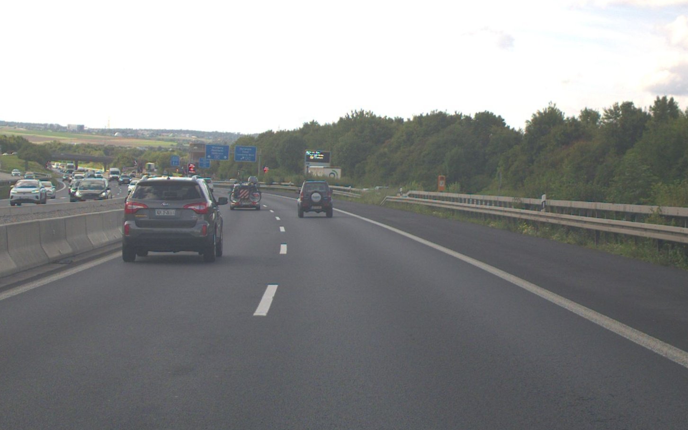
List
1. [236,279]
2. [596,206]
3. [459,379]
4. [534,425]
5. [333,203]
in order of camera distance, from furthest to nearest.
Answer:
[333,203]
[596,206]
[236,279]
[459,379]
[534,425]

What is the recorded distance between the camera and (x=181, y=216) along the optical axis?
3017 centimetres

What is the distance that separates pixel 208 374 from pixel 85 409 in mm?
2226

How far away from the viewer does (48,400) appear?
458 inches

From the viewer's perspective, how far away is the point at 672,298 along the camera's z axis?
22428 millimetres

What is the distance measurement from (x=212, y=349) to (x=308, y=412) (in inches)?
168

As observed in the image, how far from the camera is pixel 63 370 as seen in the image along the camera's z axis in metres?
13.4

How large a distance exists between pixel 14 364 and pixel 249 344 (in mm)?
2700

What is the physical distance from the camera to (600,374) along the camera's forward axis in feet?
43.8

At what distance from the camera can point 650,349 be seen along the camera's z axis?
15252 mm

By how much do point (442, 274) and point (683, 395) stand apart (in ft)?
51.7

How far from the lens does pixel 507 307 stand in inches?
800

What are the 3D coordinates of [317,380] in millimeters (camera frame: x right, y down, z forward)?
(-207, 1272, 12602)

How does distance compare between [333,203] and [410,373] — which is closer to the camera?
[410,373]

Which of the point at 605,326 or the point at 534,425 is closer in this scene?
the point at 534,425

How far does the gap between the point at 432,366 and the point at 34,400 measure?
12.1 feet

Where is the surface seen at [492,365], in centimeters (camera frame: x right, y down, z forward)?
(125, 125, 1368)

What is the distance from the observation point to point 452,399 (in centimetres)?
1175

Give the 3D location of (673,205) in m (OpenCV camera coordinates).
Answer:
(7.34, -0.21, 36.40)

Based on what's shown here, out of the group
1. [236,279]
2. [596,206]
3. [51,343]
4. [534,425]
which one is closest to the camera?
[534,425]

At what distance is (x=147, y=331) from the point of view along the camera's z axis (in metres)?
16.8

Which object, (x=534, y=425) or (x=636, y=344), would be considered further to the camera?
(x=636, y=344)

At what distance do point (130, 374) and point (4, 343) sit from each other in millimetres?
3055
